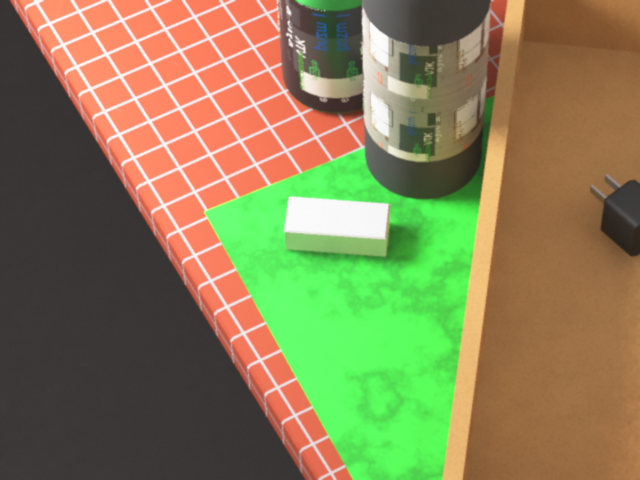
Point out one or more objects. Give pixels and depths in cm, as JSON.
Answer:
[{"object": "block", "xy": [337, 226], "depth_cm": 127.0}]

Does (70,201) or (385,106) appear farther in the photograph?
(70,201)

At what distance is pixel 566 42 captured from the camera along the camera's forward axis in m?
1.370

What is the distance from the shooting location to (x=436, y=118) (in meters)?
1.238

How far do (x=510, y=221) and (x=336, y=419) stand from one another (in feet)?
0.586

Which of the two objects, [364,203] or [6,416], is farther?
[6,416]

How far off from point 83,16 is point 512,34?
1.014 feet

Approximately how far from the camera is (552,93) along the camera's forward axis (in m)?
1.349

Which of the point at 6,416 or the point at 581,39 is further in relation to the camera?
the point at 6,416

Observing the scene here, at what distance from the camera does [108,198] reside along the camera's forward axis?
2.199m

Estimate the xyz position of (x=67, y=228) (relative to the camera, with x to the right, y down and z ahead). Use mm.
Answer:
(-269, -12, 2178)

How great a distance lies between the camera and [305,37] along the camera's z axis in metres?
1.290

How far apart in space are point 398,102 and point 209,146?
161 mm

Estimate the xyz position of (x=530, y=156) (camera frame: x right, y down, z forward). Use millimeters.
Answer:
(136, -54, 1319)

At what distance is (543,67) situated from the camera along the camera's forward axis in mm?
1362

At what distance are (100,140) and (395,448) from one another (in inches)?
12.35

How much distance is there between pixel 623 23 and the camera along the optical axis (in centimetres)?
134.6

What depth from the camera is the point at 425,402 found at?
1219 mm
